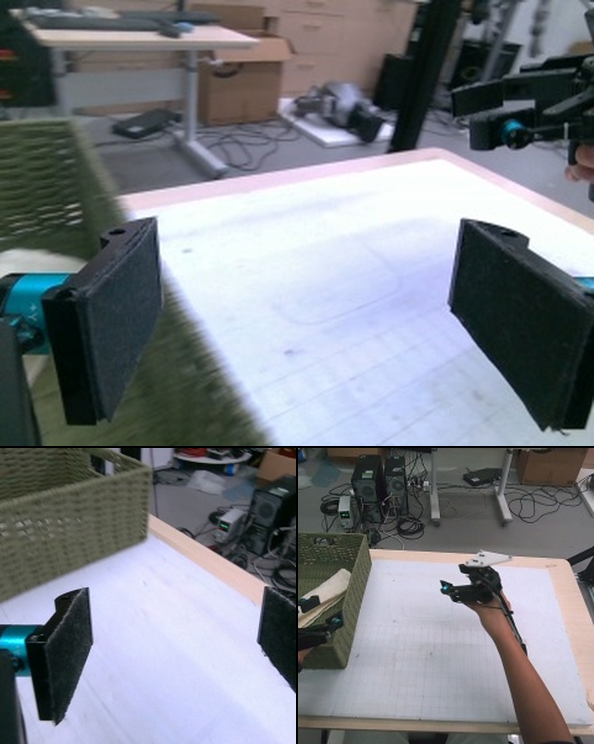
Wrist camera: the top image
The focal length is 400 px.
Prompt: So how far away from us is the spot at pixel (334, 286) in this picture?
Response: 39.6 centimetres

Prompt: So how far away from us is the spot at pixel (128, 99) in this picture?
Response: 181.3 centimetres

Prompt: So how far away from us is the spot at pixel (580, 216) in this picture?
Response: 64.4 centimetres

